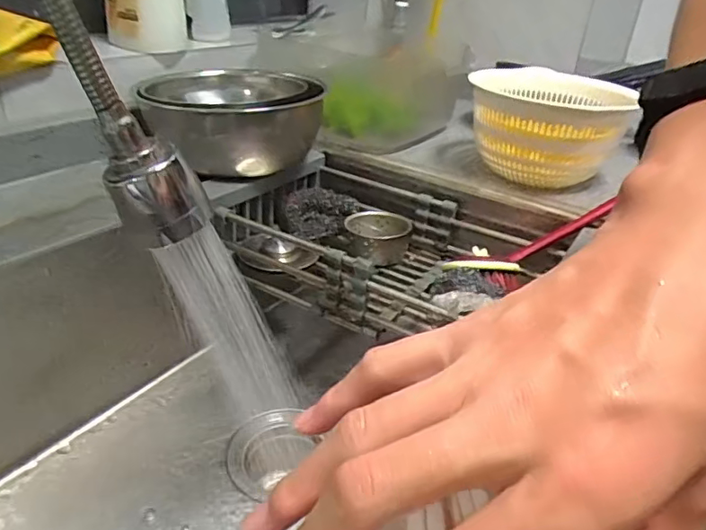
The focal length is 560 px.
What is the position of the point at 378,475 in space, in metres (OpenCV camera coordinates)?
(0.007, 0.060, 0.159)

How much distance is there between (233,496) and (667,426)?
40.7 centimetres

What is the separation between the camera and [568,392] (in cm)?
15.8

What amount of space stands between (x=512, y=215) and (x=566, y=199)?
66 mm

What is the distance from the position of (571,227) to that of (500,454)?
44.6 cm

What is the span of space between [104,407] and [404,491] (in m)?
0.46

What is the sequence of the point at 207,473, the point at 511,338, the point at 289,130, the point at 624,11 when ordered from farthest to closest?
the point at 624,11 > the point at 289,130 > the point at 207,473 > the point at 511,338

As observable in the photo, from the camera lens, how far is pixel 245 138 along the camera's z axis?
1.869 ft

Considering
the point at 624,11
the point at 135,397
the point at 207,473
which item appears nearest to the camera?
the point at 207,473

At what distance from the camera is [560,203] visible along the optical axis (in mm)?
615

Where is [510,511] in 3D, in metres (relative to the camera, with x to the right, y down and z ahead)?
(0.043, 0.067, 0.153)

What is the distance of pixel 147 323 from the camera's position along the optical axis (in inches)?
21.57

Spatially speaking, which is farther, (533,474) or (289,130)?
(289,130)

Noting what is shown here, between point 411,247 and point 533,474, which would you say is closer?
point 533,474

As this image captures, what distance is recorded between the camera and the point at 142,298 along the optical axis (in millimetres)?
529

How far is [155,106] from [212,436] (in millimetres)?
320

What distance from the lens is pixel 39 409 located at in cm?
48.1

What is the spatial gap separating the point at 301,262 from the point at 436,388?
0.42 m

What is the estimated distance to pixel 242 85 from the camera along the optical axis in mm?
674

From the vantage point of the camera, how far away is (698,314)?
15.9cm

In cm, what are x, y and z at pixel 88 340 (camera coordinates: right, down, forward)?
(-23.6, 6.8, 50.2)

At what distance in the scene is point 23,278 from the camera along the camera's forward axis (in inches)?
16.99

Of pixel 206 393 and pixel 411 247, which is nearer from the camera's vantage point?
pixel 206 393
